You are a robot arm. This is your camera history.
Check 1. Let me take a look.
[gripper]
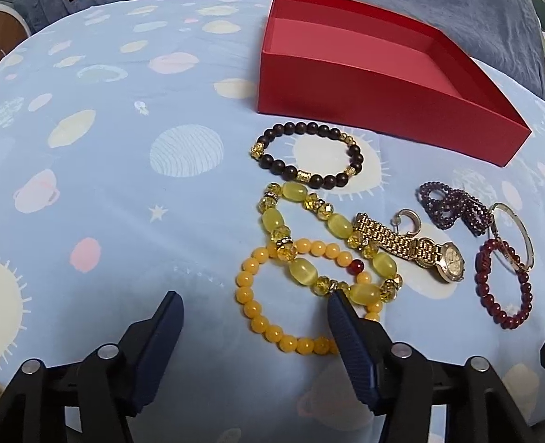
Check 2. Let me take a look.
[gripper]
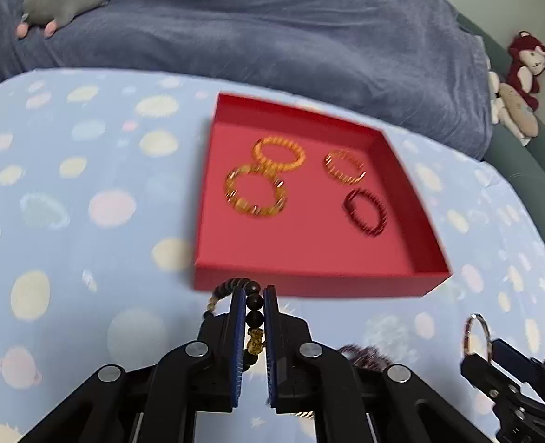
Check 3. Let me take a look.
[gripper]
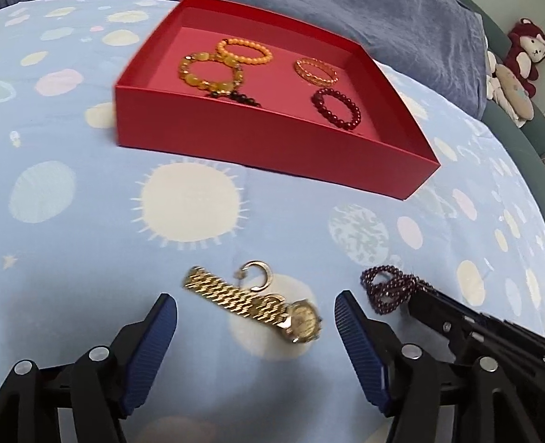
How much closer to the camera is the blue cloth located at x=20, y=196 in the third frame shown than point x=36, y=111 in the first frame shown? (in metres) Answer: 0.059 m
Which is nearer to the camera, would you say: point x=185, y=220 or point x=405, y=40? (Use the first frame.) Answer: point x=185, y=220
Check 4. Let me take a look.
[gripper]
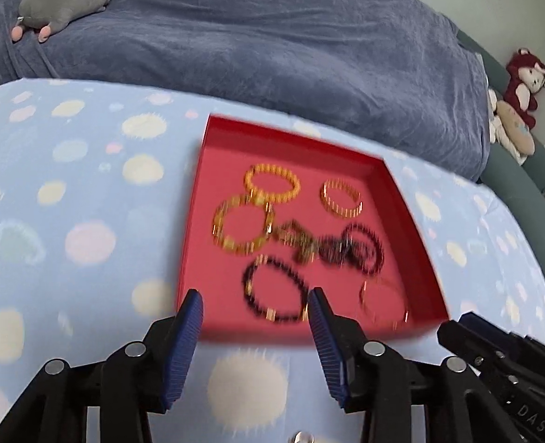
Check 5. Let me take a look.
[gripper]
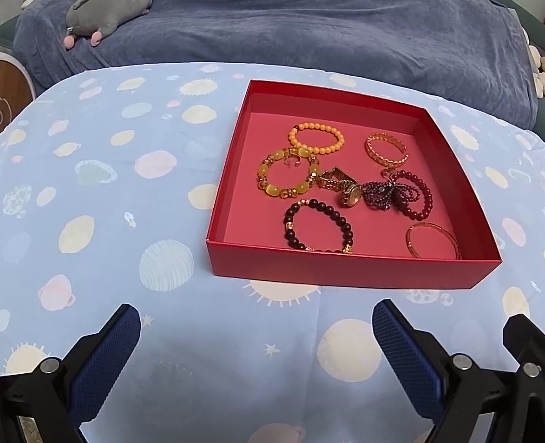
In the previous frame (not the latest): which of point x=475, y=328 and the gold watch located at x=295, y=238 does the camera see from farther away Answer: the gold watch located at x=295, y=238
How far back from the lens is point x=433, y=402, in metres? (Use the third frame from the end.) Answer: 0.053 m
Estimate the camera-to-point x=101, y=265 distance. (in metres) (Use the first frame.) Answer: 0.121 m
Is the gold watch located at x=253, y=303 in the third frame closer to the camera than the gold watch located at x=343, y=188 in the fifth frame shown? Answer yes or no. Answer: yes
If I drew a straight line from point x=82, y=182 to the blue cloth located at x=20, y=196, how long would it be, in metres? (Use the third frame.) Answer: 0.043 m
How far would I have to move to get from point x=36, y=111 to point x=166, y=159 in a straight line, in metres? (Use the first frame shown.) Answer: 0.166 m
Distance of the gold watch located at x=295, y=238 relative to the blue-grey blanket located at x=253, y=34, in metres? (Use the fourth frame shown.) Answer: 0.933 m
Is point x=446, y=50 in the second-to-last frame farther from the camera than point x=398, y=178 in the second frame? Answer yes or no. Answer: yes
